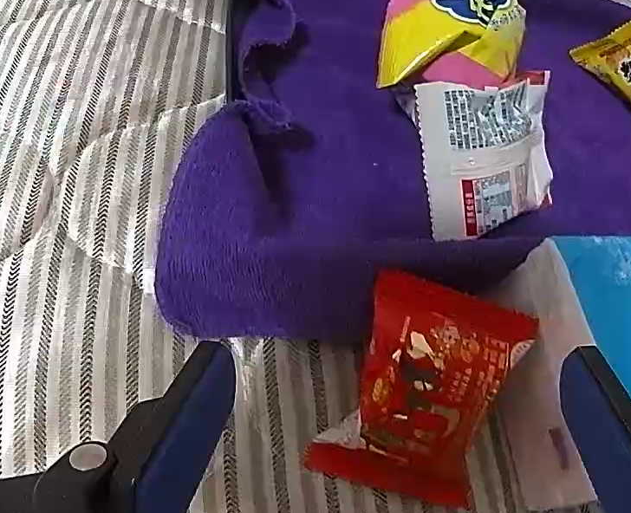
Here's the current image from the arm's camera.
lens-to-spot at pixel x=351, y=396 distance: 180 mm
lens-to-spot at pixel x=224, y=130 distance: 170 mm
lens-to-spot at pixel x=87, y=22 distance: 242 mm
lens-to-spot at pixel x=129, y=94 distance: 225 mm
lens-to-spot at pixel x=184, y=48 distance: 247 mm
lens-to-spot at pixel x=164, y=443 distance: 84 mm
